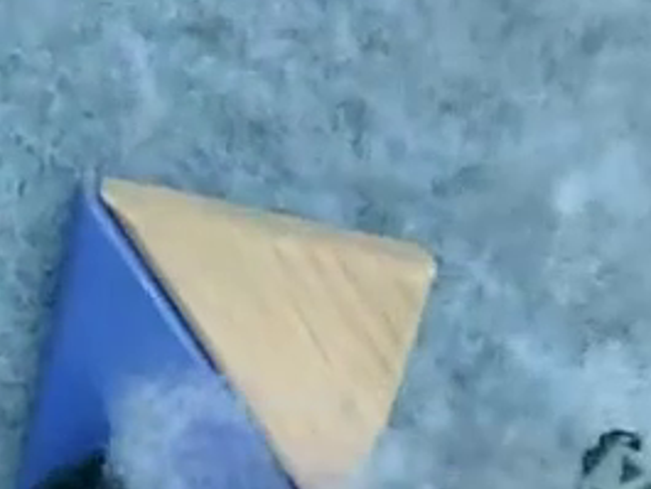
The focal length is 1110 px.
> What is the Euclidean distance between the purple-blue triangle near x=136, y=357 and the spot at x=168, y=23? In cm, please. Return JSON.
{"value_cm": 3.4}
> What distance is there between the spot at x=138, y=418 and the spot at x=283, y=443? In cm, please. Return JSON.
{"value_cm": 1.6}
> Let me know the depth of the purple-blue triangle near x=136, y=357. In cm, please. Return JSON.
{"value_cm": 11.4}
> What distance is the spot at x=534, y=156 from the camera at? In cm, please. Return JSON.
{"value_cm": 11.9}
